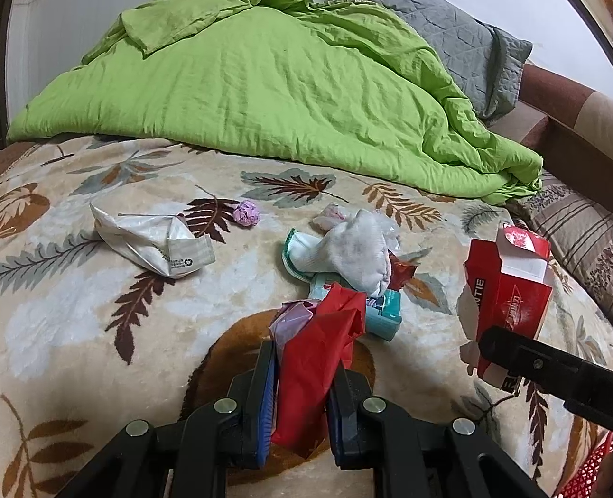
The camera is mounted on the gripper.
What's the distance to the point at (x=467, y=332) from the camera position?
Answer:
145 mm.
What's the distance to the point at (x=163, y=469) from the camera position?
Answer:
56 mm.
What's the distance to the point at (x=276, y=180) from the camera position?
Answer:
428 mm.
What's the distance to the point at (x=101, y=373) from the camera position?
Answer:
137 mm.
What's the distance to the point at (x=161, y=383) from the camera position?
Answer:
148 mm.
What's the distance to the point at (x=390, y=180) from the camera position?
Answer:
534 mm.
